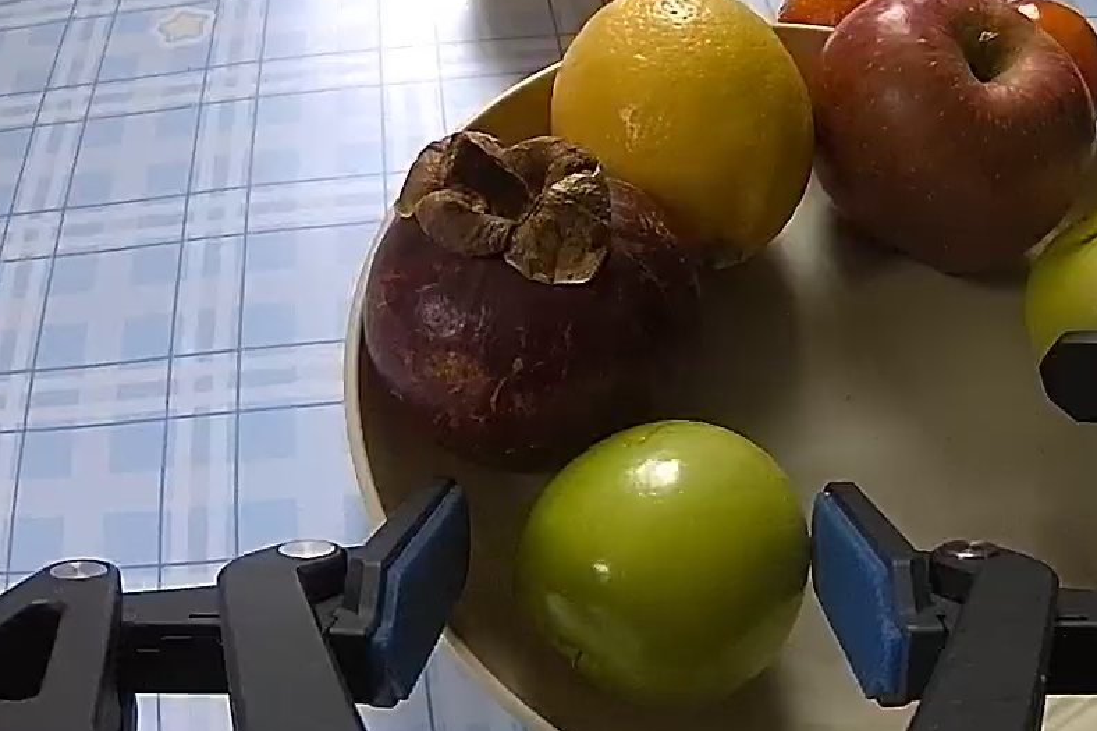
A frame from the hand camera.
Width of the green apple at (667, 546) please.
1: 6 centimeters
2: 4 centimeters
3: 9 centimeters
2
how far apart the plate at (876, 371) and the green apple at (667, 546)
1: 15 centimeters
2: 4 centimeters
3: 6 centimeters
4: 10 centimeters
4
